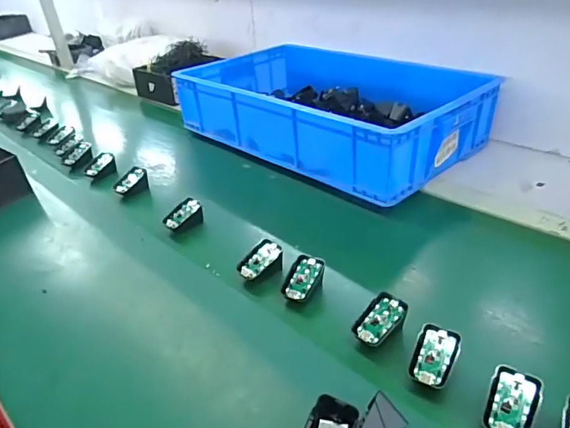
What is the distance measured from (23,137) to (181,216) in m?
0.755

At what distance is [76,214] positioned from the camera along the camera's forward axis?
0.896 metres

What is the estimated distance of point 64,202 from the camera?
933 millimetres

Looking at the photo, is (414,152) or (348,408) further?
(414,152)

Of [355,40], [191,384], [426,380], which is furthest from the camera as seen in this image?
[355,40]

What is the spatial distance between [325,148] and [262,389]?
1.514 ft

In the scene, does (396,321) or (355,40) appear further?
(355,40)

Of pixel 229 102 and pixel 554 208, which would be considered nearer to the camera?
pixel 554 208

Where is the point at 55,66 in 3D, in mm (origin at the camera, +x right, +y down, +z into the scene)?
(-951, -614, 1908)

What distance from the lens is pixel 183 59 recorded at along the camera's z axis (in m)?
1.376

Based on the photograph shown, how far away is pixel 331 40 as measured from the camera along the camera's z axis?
1186mm

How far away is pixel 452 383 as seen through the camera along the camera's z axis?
48.5 cm

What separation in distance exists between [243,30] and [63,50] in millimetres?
818

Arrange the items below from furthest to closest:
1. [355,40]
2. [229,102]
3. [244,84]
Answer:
[244,84]
[355,40]
[229,102]

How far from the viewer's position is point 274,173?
0.969 meters

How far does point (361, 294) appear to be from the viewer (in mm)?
651

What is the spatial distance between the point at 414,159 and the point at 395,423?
476 mm

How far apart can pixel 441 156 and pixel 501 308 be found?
1.085ft

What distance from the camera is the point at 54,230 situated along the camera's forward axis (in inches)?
33.58

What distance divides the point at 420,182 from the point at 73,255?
2.041ft

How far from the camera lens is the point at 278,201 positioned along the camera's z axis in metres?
0.951

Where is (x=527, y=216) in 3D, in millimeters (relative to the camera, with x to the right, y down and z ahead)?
(399, 5, 756)

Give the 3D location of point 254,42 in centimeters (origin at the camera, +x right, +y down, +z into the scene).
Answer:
(-9.6, -54.6, 145.9)
